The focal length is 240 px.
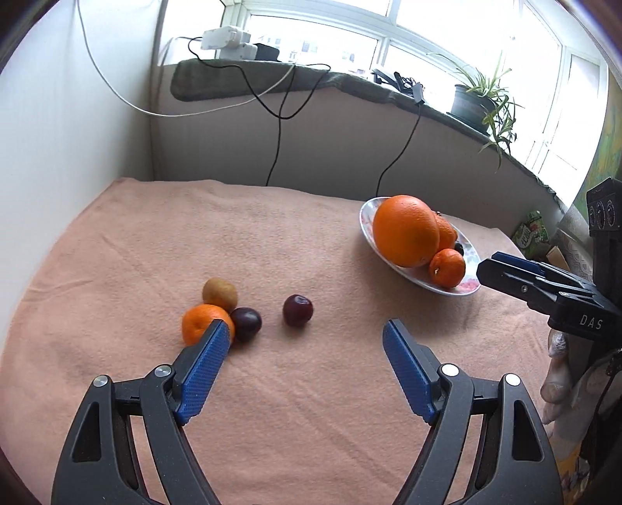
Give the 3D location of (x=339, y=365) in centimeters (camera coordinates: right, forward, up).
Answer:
(2.5, 16.5, -8.0)

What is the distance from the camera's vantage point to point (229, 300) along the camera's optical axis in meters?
0.173

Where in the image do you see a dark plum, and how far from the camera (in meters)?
(246,324), 0.163 meters

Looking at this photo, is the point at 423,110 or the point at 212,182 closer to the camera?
the point at 212,182

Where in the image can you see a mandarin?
[201,324]

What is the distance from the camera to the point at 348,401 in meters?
0.143

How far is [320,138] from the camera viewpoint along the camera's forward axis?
41.9 centimetres

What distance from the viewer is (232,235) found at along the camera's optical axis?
9.72 inches

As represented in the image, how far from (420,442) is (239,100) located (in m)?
0.524

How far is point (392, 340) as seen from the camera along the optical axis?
0.325 feet

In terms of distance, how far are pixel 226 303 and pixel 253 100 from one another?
1.204 ft

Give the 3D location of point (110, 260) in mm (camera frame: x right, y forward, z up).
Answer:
(-200, 183, -2)

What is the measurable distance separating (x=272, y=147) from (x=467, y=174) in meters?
0.496

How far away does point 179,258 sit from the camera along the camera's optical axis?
209 mm

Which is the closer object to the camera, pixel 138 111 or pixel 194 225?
pixel 194 225

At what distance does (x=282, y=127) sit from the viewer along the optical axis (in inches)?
15.61

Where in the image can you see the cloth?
(155,240)

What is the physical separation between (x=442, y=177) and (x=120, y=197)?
0.660 m

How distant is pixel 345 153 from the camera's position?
1.456ft

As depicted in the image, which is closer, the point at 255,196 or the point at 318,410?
the point at 318,410

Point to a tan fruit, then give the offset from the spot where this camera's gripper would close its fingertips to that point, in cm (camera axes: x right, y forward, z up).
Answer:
(219,293), offset (-6.5, 3.9, 0.8)
